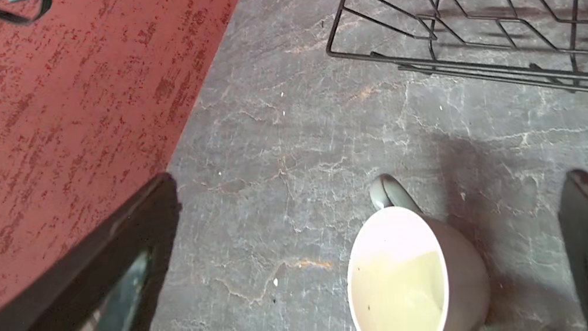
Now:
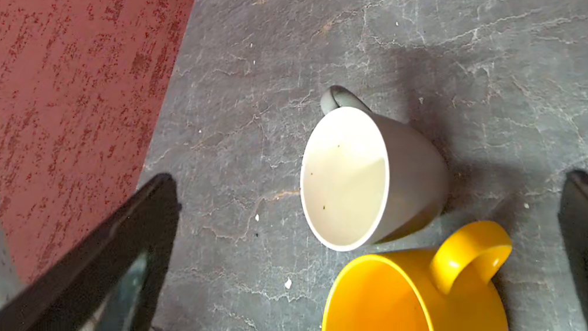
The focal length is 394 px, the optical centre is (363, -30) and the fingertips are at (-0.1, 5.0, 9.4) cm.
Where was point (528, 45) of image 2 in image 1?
[582, 163]
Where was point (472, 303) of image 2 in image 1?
out of view
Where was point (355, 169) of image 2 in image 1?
[395, 265]
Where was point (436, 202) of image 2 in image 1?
[480, 318]
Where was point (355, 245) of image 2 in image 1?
out of view
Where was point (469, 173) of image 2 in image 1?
[512, 287]
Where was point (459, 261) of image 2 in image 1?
out of view
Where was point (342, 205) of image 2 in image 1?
[385, 308]
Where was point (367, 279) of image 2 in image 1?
out of view
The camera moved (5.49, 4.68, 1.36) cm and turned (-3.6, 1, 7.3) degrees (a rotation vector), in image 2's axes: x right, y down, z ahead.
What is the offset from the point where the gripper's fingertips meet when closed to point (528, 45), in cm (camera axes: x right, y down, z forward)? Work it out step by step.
Same point in image 1: (582, 163)
Lens distortion: small
With the camera's turn undone = (582, 163) rotated by (3.6, -1, -7.3) degrees = (588, 104)
Parallax in x = 588 − 528 = 60 px
Pixels from centre = 588 − 363 = 225 px
Depth = (focal length × move right − pixels from centre × move ahead) / parallax = (394 × 5.49 − 225 × 1.36) / 60 = (2163.06 − 306) / 60 = 1857.06 / 60 = 31.0 cm
Right of the camera ≈ 13.1 cm
Down from the camera ≈ 5.5 cm
From the fingertips = (right, down, depth) − fingertips = (13.1, 5.5, 31.0) − (-0.1, 5.0, 9.4) = (13.2, 0.5, 21.6) cm
Between the fingers? no
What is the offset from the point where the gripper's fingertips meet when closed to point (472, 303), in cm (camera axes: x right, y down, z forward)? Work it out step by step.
Same point in image 1: out of view, so can't triangulate
Depth ≈ 23.2 cm
Right of the camera ≈ 6.5 cm
Down from the camera ≈ 18.4 cm
From the fingertips = (right, down, depth) − fingertips = (6.5, 18.4, 23.2) − (-0.1, 5.0, 9.4) = (6.6, 13.4, 13.8) cm
Between the fingers? no
